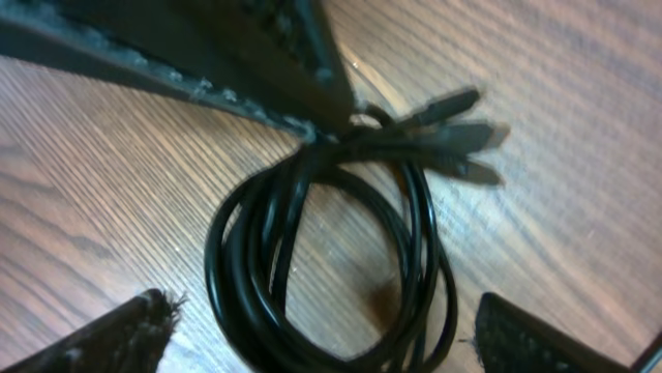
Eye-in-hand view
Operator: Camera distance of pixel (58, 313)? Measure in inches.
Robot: around 7.1 in
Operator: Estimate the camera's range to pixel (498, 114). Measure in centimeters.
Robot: around 15.8 cm
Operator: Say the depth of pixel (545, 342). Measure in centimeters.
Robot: around 6.7 cm
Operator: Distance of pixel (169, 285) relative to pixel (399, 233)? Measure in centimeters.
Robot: around 12.1 cm
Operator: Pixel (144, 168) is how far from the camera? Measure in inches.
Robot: around 7.0 in
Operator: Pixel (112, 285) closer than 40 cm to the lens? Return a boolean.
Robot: true
